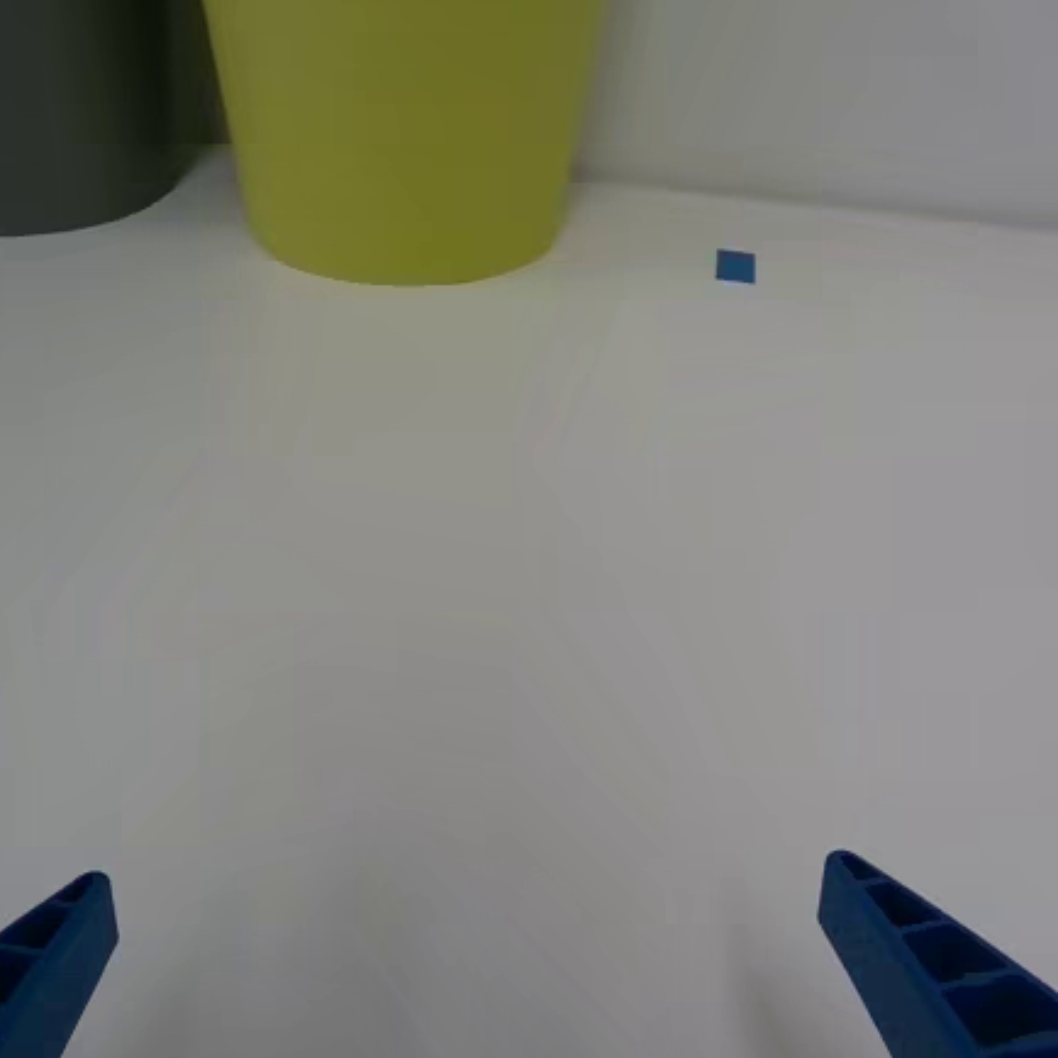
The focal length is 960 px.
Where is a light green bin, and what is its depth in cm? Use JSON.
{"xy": [405, 52], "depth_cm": 36.8}
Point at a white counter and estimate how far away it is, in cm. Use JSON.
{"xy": [447, 637], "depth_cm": 26.9}
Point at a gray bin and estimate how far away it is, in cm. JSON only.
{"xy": [23, 42], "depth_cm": 40.4}
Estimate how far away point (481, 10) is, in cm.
36.2
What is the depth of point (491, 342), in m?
0.40
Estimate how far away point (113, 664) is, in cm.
25.5
